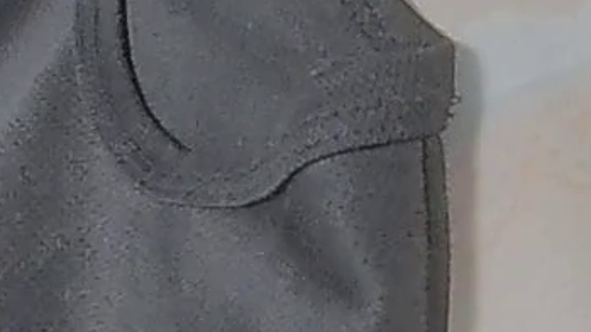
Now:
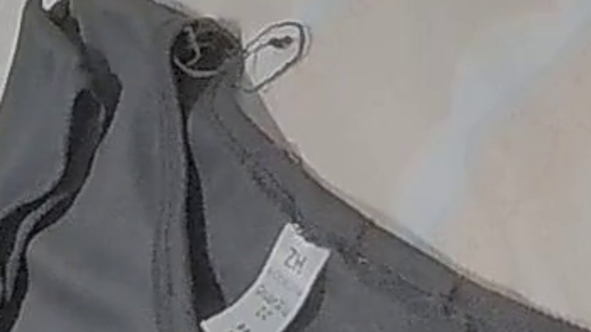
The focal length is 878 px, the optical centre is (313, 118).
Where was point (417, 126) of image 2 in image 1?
out of view
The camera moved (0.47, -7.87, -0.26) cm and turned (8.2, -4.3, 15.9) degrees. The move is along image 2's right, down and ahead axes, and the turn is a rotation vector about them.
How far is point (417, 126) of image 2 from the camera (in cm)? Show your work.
Match in image 1: out of view, so can't triangulate
Estimated depth ≈ 17.8 cm
